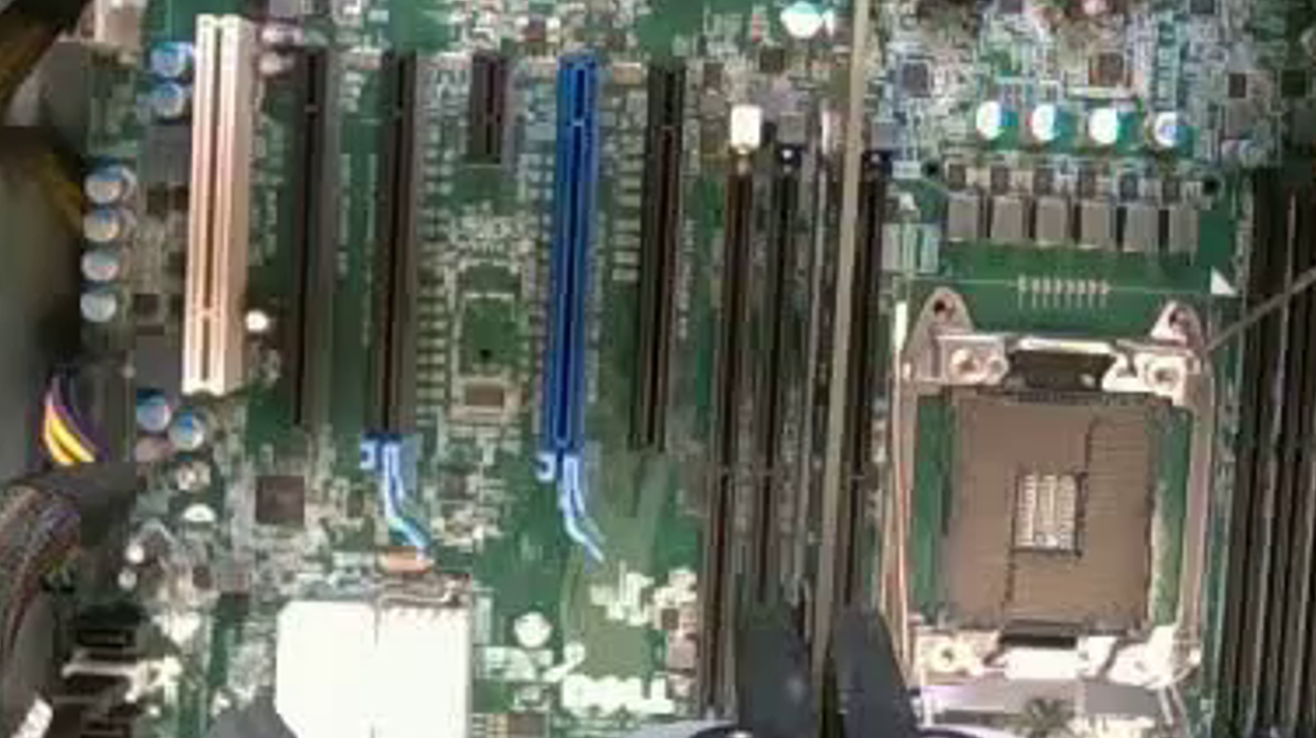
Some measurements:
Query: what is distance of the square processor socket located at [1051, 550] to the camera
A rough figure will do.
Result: Approximately 0.33 meters
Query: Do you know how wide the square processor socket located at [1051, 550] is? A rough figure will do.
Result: Approximately 0.05 meters
